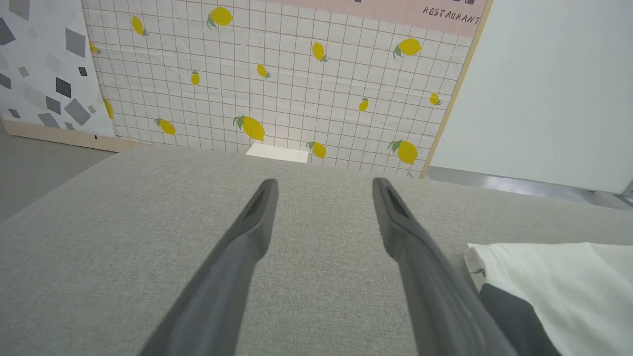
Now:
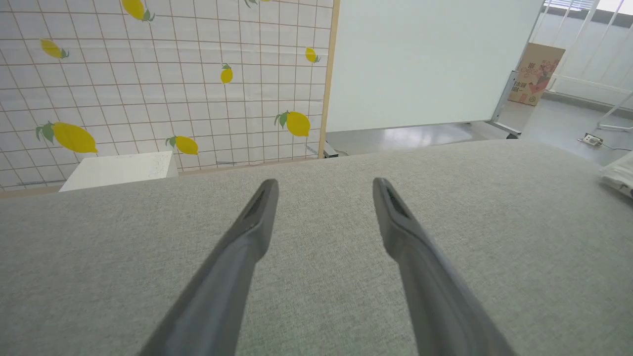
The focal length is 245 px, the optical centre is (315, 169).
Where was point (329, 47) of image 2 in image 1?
[452, 94]
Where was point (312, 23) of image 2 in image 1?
[442, 75]
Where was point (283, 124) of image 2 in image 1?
[394, 150]
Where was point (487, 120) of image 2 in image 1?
[617, 194]
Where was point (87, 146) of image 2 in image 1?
[258, 136]
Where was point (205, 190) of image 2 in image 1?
[367, 176]
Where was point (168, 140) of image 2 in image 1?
[308, 144]
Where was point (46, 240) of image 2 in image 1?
[298, 178]
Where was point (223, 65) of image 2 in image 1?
[363, 98]
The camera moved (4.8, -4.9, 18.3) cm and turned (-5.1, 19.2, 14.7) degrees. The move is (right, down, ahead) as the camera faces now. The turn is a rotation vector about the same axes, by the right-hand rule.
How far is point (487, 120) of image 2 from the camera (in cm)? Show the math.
Same point in image 1: (617, 194)
Lens distortion: too large to triangulate
Depth by eye ≈ 139.6 cm
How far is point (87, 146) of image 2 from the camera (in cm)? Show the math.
Same point in image 1: (258, 136)
Lens distortion: too large to triangulate
Depth by eye ≈ 61.6 cm
